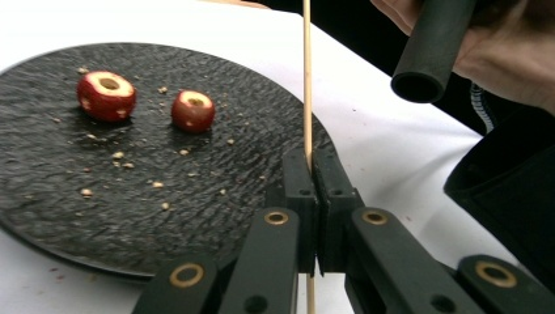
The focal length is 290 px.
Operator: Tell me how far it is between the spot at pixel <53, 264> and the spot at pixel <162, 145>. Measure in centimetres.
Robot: Roughly 8.2 centimetres.
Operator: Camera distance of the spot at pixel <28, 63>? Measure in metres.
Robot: 0.169 metres or so.
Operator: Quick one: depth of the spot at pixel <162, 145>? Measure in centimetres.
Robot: Estimated at 17.6 centimetres.
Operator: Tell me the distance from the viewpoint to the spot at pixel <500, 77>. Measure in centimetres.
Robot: Approximately 14.9 centimetres.
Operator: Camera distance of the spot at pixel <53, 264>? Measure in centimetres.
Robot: Looks like 11.8 centimetres.
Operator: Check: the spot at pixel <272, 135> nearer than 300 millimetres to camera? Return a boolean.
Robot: true
